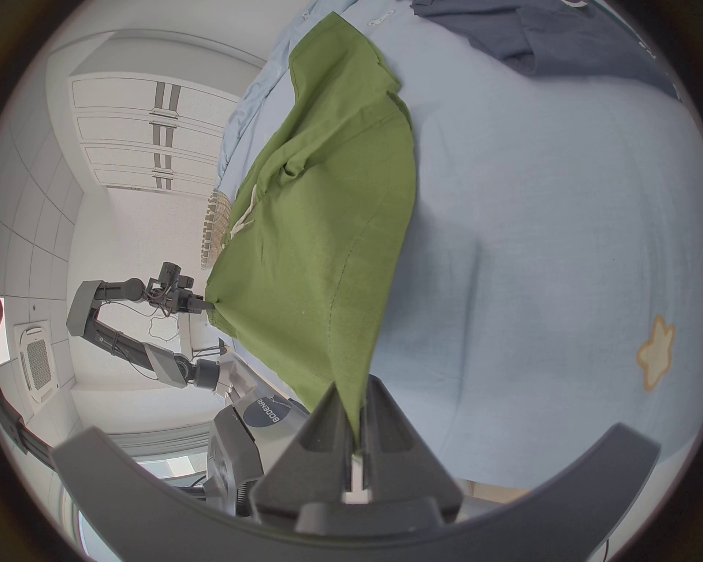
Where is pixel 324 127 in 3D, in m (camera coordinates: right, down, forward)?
(-0.027, -0.157, 0.160)

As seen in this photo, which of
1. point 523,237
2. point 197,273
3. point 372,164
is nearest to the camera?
point 523,237

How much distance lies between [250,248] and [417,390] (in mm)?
302

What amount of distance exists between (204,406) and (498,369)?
3.801m

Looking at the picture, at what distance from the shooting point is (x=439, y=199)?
11.0 cm

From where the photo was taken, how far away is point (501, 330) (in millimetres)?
84

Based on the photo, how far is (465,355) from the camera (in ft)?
0.318

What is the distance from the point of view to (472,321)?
9.6 cm

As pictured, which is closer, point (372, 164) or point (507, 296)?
point (507, 296)

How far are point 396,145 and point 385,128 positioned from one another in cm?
2.3

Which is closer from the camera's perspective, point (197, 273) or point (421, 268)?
point (421, 268)

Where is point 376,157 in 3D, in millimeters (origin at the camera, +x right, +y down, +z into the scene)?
(20, -98, 133)

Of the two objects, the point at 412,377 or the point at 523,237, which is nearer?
the point at 523,237

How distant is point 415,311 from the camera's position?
0.122 metres

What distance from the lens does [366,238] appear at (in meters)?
0.120

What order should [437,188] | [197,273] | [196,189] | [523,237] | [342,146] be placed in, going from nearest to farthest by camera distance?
[523,237]
[437,188]
[342,146]
[196,189]
[197,273]

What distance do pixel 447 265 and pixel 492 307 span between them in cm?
3.6

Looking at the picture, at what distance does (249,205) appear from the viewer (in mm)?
307

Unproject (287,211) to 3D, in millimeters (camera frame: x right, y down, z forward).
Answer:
(-70, -77, 197)

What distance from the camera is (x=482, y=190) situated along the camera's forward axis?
91mm

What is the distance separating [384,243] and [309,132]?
166mm

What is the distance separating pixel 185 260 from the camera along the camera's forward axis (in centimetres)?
219.9
